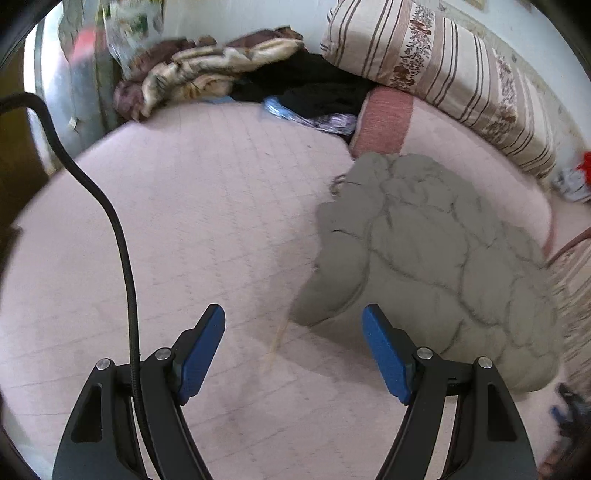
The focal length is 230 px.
Prompt: Camera-to-grey quilted jacket seen at x=424, y=266 range?
Response: About 0.169 m.

Prompt: Let me know how far beyond the point at x=142, y=224 the point at x=267, y=142 sits along the viewing direction.
Response: The gap is 0.171 m.

Prompt: Please determine whether the bed seen at x=184, y=222 is closer to the camera than the point at x=343, y=170. Write 1 for yes and 0 for no.
Response: 1

Prompt: Between the point at x=306, y=103 and the point at x=256, y=317, which is at greater depth?
Response: The farther one is the point at x=306, y=103.

Prompt: Need depth of the point at x=271, y=290 from the camera.
Response: 0.237 m or so.

